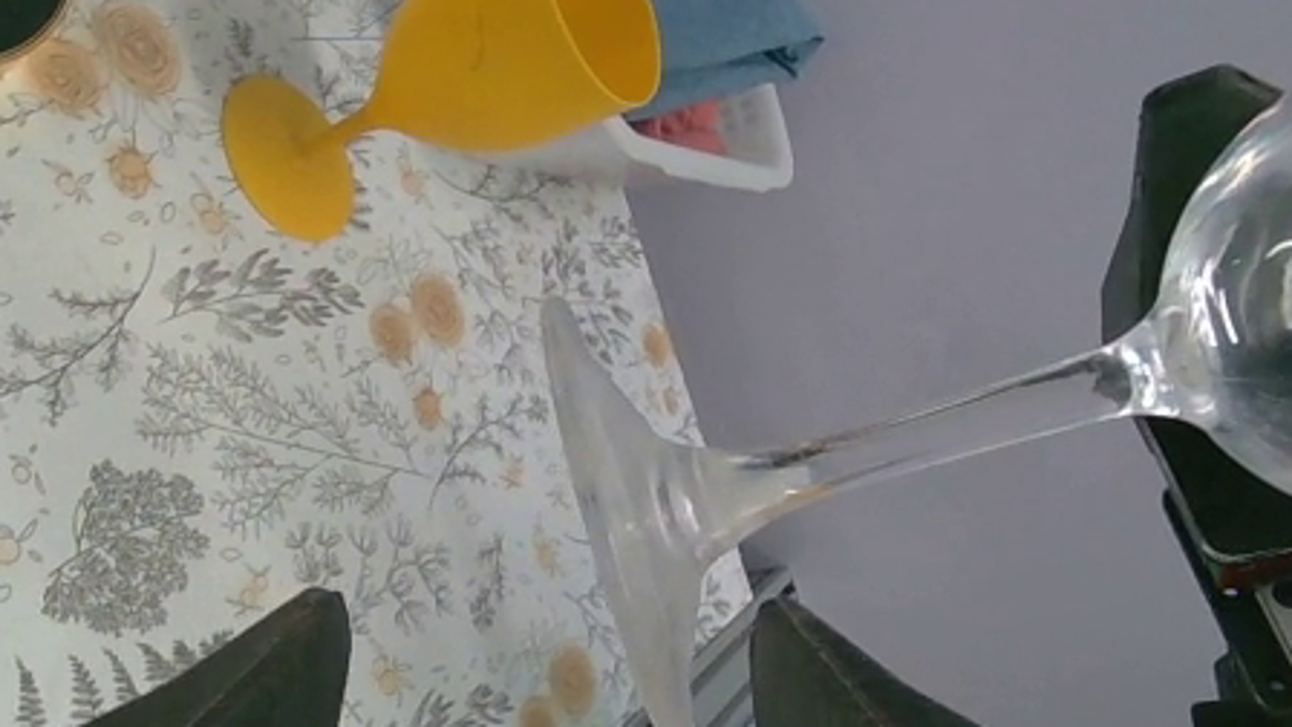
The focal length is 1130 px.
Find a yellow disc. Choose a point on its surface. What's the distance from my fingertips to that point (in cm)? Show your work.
Where the fingertips would meet: pixel (534, 620), depth ~ 14.9 cm
Yellow disc: pixel (298, 177), depth ~ 49.4 cm
Forward = object depth - fingertip depth = 49.4 - 14.9 = 34.5 cm
Right of the fingertips ~ -11.3 cm
Down from the fingertips ~ -15.2 cm
Straight-line distance = sqrt(forward**2 + right**2 + down**2) = sqrt(34.5**2 + (-11.3)**2 + (-15.2)**2) = 39.4 cm
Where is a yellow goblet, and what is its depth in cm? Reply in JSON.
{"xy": [520, 44], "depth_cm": 38.6}
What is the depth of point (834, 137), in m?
0.748
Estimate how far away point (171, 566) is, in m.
0.399
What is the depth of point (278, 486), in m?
0.449
